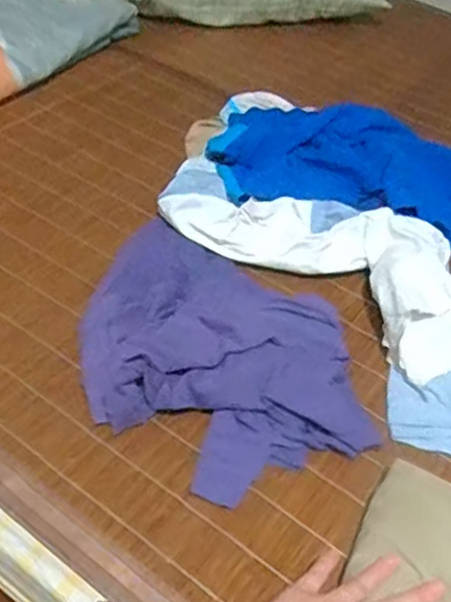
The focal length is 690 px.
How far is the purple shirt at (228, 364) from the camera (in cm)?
71.7
